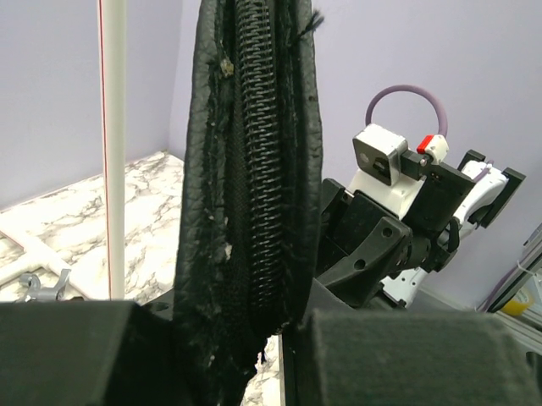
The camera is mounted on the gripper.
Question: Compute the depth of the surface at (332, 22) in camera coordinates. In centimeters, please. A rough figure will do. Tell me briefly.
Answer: The surface at (332, 22) has a depth from the camera of 74 centimeters.

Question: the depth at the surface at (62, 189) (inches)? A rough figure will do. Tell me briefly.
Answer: The surface at (62, 189) has a depth from the camera of 32 inches.

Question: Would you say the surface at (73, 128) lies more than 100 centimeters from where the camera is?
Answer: No

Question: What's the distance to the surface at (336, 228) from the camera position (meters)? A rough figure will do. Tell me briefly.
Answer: Relative to the camera, the surface at (336, 228) sits at a depth of 0.30 meters.

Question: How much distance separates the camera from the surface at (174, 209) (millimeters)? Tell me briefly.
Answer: The surface at (174, 209) lies at roughly 870 millimeters from the camera.

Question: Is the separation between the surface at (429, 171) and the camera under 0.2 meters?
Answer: No

